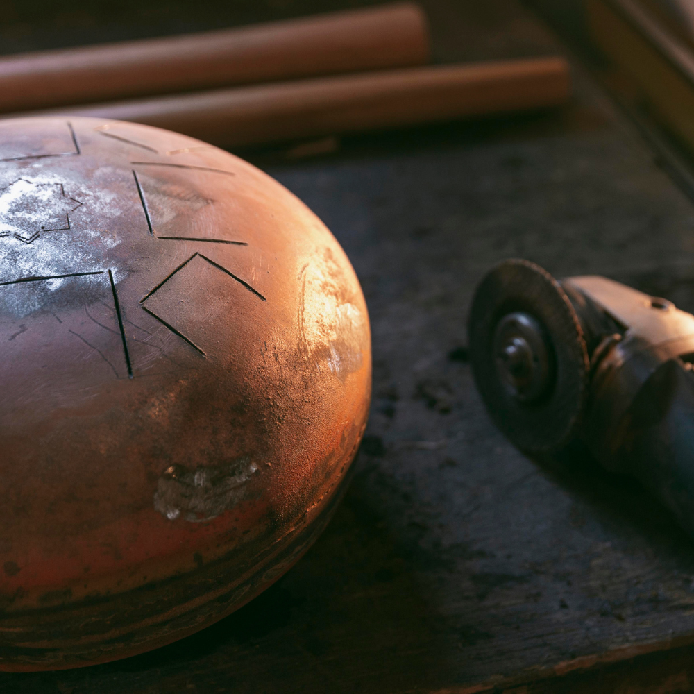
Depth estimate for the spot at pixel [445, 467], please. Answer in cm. About 52.9 centimetres
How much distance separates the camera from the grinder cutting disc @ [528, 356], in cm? About 49.5 centimetres
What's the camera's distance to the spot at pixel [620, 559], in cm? About 47.7 centimetres
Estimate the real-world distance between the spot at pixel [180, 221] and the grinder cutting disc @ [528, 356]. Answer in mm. About 201 millimetres
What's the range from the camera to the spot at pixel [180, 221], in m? About 0.391 metres
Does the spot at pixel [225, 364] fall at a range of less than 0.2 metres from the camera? No
